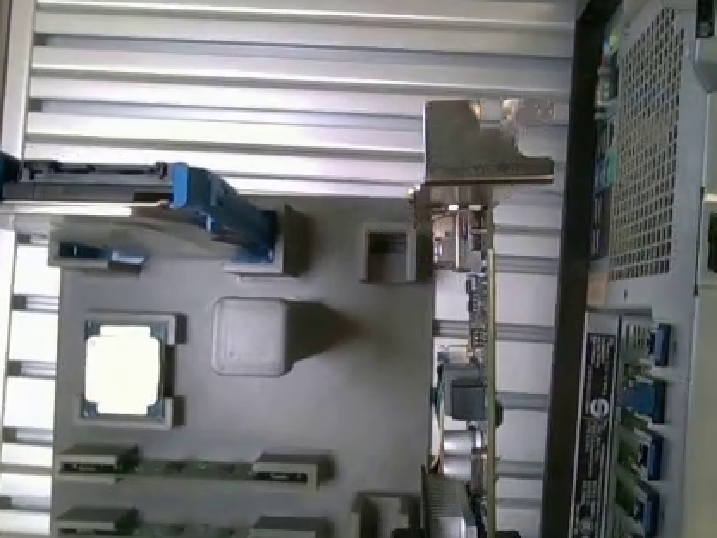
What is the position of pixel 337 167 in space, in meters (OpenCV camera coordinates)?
(-0.011, -0.059, 0.399)

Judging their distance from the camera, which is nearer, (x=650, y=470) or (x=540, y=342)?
(x=650, y=470)

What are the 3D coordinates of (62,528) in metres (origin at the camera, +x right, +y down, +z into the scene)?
(-0.162, 0.142, 0.375)

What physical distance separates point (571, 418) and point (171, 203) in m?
0.240

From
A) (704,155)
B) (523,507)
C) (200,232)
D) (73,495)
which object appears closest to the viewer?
(704,155)

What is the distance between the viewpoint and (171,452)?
1.282 feet

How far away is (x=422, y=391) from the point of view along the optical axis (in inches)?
14.92

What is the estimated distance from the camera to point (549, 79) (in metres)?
0.388

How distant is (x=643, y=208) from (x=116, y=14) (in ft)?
1.080

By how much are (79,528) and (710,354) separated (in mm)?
331

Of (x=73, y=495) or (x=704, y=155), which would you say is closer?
(x=704, y=155)

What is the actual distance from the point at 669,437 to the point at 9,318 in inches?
14.52

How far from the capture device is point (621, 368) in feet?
1.142

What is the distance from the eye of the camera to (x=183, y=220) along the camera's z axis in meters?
0.267

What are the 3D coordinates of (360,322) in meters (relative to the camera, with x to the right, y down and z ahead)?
(0.001, 0.030, 0.386)

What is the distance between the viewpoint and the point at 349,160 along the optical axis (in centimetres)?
39.9

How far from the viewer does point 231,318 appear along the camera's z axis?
25.0 centimetres

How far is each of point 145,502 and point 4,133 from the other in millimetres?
237

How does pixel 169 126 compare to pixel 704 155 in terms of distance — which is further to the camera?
pixel 169 126

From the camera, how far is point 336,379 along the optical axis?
1.263 feet

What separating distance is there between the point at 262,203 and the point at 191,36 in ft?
0.373

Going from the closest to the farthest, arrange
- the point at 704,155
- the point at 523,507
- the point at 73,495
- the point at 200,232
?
the point at 704,155
the point at 200,232
the point at 523,507
the point at 73,495

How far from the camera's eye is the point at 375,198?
1.286ft
